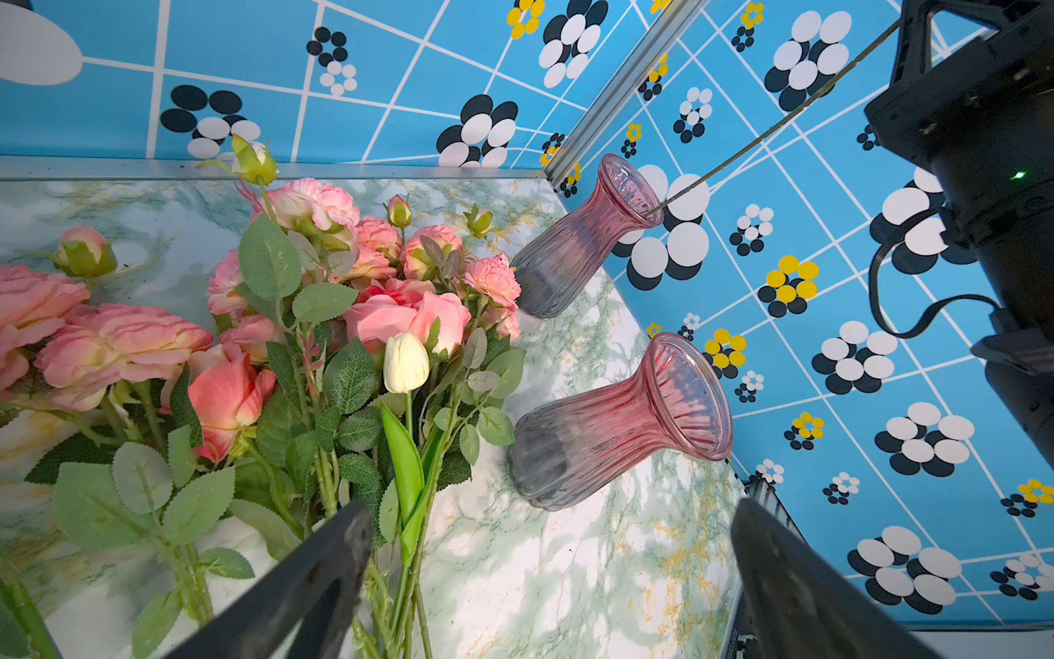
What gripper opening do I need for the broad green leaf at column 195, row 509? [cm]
Probably around 2.8 cm.
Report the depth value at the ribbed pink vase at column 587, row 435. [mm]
Approximately 327 mm.
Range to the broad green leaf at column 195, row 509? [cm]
22.6 cm.
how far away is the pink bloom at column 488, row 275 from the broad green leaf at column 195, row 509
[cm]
They're about 27.0 cm apart.
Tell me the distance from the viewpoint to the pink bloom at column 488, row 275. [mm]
That's 388 mm.
